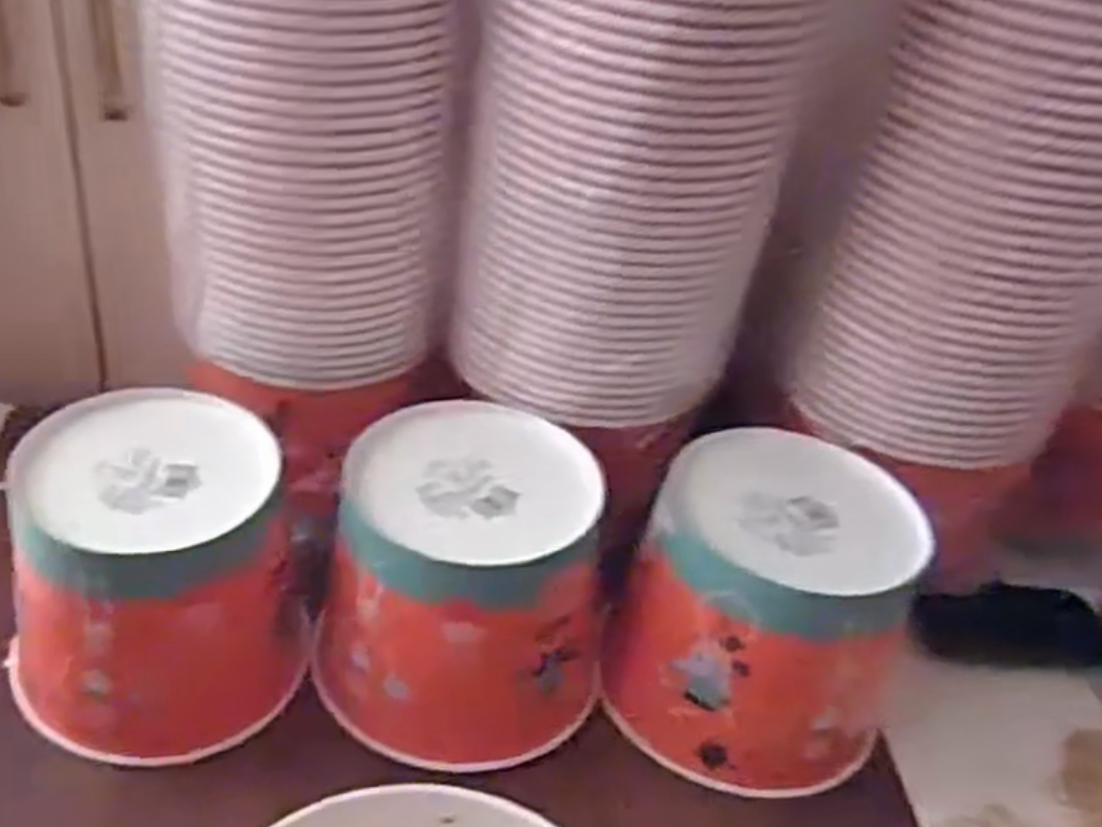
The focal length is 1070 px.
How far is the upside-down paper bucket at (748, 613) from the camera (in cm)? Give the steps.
Edges: (820, 439), (716, 791)
Actual size: about 19.8 cm
Size in pixels = sqrt((820 - 716)^2 + (791 - 439)^2) = 367 px
Depth = focal length * actual size / size in pixels = 1070 * 19.8 / 367 = 57.7 cm
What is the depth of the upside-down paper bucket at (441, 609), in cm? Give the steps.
Edges: (459, 399), (459, 774)
Actual size: about 20.1 cm
Size in pixels = 774 - 399 = 375 px
Depth = focal length * actual size / size in pixels = 1070 * 20.1 / 375 = 57.4 cm
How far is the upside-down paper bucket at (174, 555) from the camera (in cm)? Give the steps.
Edges: (155, 388), (155, 768)
Actual size: about 20.3 cm
Size in pixels = 768 - 388 = 380 px
Depth = focal length * actual size / size in pixels = 1070 * 20.3 / 380 = 57.2 cm
